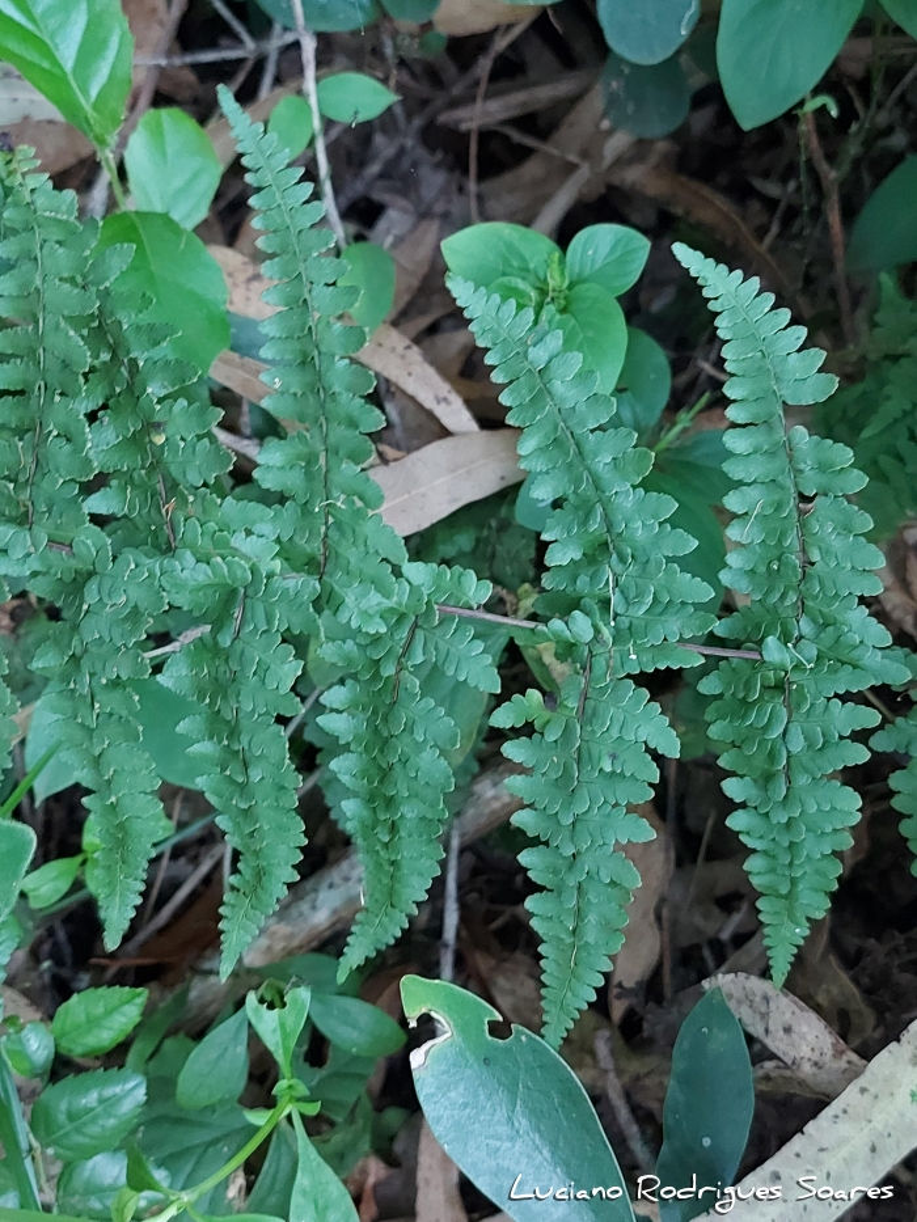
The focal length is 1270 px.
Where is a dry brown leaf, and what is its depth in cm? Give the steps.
Pixel: (372, 356)
Edges: (210, 252), (477, 422)
Size in the image = √((477 - 210)² + (422 - 252)²) = 317 px
Real size ≈ 7.3 cm
Depth = focal length · real size / size in the image = 1270 · 7.3 / 317 = 29.2 cm
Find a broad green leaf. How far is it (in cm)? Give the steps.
Pixel: (706, 1104)
Edges: (688, 1220), (719, 989)
Size in the image = √((719 - 688)² + (1220 - 989)²) = 233 px
Real size ≈ 4.4 cm
Depth = focal length · real size / size in the image = 1270 · 4.4 / 233 = 24.0 cm
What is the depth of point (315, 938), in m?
0.291
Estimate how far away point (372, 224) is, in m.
0.315
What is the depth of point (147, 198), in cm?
26.5
